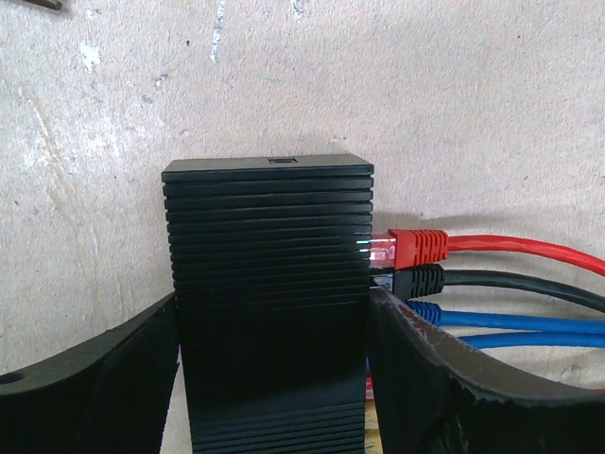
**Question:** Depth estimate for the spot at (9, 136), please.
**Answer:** 13.4 cm

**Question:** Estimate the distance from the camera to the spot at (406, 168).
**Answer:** 15.8 cm

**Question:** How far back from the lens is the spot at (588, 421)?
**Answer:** 4.4 cm

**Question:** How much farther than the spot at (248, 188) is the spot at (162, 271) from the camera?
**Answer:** 3.2 cm

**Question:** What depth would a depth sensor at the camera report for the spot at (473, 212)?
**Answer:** 16.8 cm

